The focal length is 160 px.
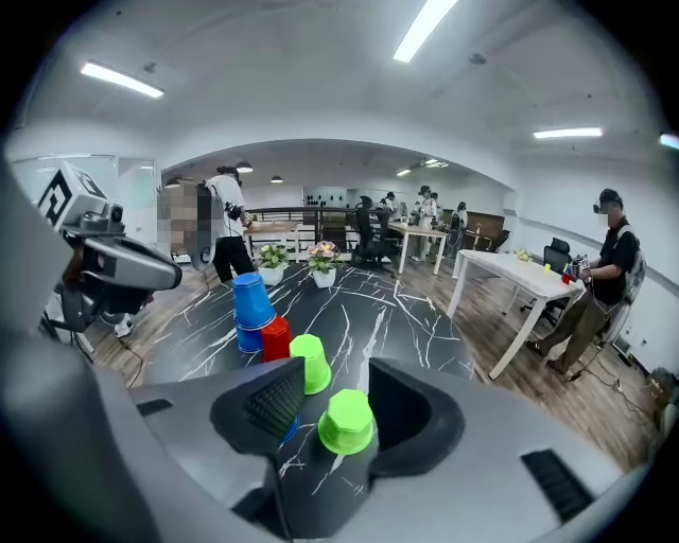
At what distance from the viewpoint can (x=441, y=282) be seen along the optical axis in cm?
230.9

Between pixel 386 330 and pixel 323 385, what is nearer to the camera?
pixel 323 385

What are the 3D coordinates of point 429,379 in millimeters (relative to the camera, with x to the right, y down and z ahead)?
(46, 51, 68)

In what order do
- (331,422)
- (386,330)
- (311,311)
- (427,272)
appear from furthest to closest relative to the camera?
(427,272) → (311,311) → (386,330) → (331,422)

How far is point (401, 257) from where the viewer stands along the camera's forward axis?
8.158ft

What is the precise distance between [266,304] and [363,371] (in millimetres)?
206

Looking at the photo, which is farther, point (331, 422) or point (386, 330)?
point (386, 330)

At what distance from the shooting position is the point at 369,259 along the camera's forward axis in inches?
95.01

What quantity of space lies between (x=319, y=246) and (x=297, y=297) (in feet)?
0.564

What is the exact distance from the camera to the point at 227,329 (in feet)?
1.096

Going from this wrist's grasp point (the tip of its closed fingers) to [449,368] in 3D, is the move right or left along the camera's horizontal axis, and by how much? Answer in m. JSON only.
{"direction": "right", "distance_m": 0.224}

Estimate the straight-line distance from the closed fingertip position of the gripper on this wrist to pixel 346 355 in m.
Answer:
0.213

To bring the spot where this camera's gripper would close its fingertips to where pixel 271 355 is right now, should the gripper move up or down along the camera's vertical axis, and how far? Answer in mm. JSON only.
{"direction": "down", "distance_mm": 80}

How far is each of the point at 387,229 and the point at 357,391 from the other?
9.752 ft

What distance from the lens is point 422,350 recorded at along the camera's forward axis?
30.2 cm

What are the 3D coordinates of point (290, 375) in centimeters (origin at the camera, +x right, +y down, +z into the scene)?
(-3.0, 6.1, 9.0)

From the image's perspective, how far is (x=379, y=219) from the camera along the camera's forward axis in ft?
8.910

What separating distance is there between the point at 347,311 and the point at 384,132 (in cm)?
303.3

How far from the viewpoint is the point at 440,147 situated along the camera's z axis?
2.165 metres

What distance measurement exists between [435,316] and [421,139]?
10.712 feet

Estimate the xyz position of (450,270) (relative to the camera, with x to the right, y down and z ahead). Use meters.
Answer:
(2.196, -0.153, 2.784)

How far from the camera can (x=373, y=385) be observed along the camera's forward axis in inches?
3.87

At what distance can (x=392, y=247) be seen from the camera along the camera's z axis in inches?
90.38

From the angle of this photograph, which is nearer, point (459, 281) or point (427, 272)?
point (459, 281)

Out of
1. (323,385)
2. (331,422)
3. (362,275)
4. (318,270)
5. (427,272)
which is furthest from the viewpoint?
(427,272)

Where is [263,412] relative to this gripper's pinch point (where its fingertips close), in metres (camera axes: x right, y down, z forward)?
(-0.032, 0.017, -0.041)

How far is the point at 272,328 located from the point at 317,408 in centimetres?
14.5
